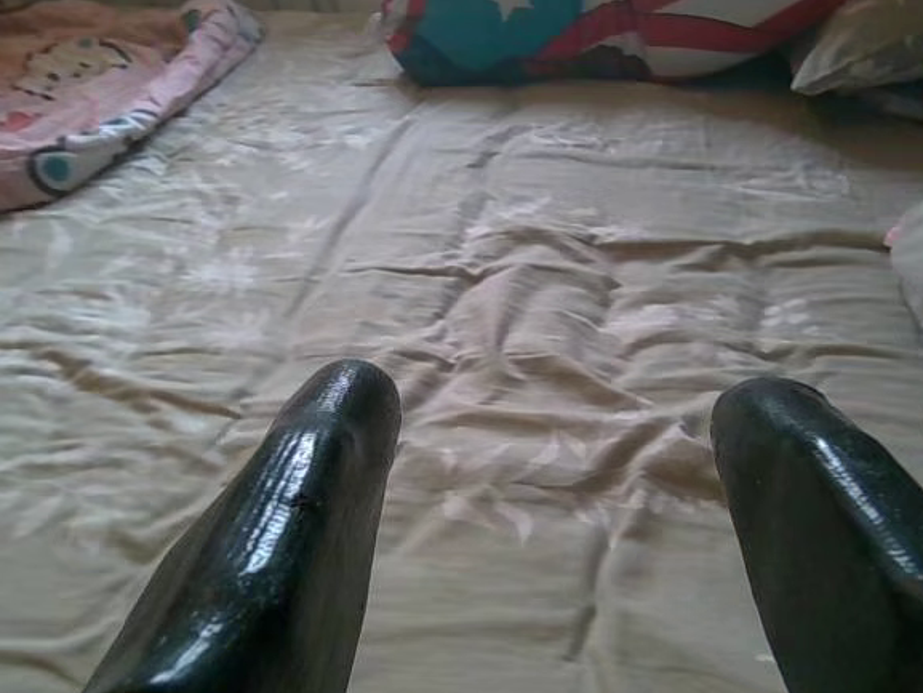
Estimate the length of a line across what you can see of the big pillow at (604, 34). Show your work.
Real span ≈ 53.8 cm
Edge pixels: (389, 34), (795, 34)
Span in pixels = 795 - 389 = 406 px
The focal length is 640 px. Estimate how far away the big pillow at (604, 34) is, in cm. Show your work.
Distance = focal length · real span / span in pixels = 640 · 53.8 / 406 = 84.8 cm
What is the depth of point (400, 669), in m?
0.310
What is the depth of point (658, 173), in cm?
70.5
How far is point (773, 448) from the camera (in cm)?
8.3
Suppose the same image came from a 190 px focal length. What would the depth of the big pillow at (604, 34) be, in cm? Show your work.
Distance = focal length · real span / span in pixels = 190 · 53.8 / 406 = 25.2 cm
